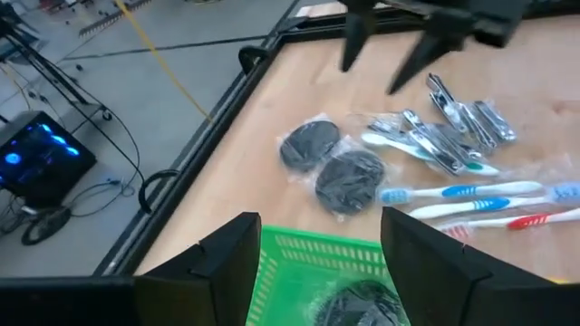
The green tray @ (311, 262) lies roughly two hundred twelve millimetres from the fingertips.
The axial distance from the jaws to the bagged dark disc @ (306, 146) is three hundred eight millimetres.
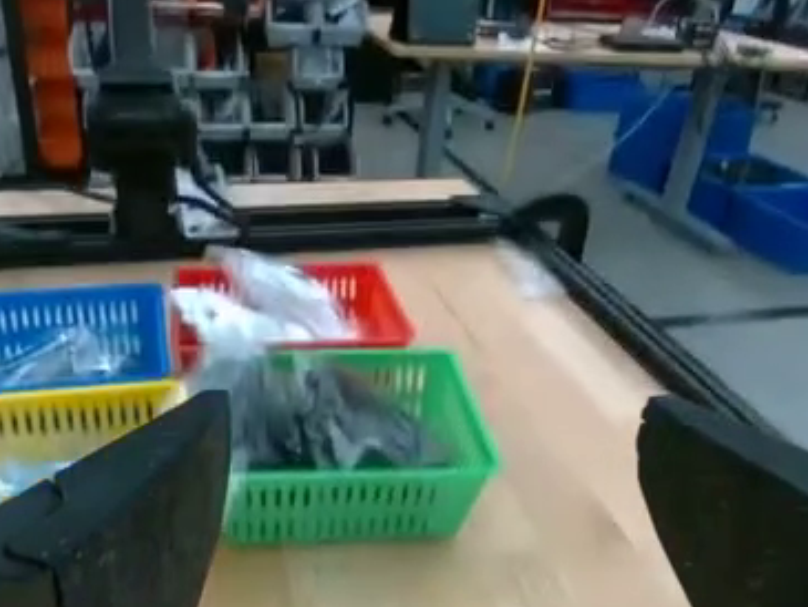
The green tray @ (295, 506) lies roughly two hundred sixty millimetres from the fingertips.
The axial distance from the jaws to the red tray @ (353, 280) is four hundred seventeen millimetres.
